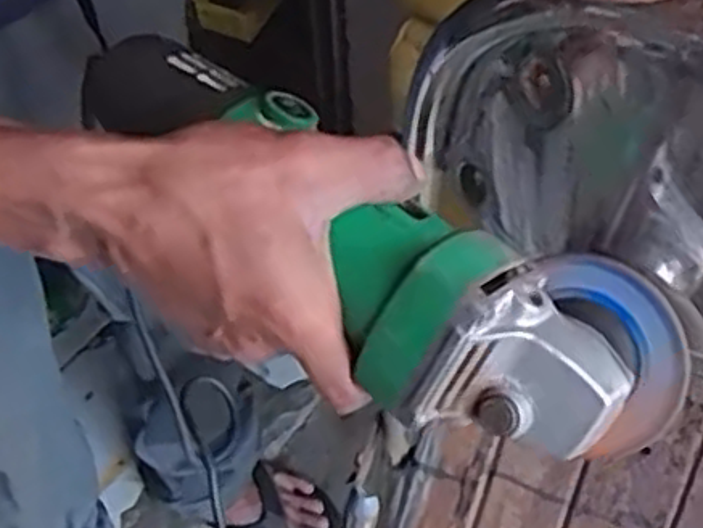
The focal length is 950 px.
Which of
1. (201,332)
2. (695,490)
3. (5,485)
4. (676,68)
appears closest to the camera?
(676,68)

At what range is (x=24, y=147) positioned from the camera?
33.5 cm

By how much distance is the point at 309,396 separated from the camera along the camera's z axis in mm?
1230

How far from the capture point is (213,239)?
0.335 meters

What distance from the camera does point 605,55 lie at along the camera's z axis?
13.68 inches

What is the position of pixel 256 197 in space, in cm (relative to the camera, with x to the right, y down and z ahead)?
(-3.3, -2.4, 33.7)

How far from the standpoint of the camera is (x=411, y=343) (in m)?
0.345

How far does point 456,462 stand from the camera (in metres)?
0.697

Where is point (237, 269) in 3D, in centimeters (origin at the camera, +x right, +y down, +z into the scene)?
(-4.0, 0.2, 33.8)

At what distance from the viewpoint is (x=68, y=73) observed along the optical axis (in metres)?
0.603

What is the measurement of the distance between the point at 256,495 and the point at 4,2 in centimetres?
68.9

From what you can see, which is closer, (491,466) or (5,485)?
(491,466)

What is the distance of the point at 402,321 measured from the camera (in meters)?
0.345

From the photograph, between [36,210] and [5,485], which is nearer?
[36,210]

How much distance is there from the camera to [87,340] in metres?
1.292

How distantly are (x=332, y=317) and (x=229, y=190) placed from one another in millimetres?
61

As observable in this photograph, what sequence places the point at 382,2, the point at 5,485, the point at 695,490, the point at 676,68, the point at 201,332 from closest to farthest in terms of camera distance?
the point at 676,68
the point at 201,332
the point at 695,490
the point at 5,485
the point at 382,2

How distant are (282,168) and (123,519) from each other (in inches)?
35.85

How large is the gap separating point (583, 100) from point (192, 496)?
83.7cm

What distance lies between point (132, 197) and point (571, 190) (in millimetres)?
176

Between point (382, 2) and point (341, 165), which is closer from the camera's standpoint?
point (341, 165)

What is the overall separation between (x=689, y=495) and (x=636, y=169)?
375 mm

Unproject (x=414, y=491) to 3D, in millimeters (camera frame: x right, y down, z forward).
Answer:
(47, 170, 714)
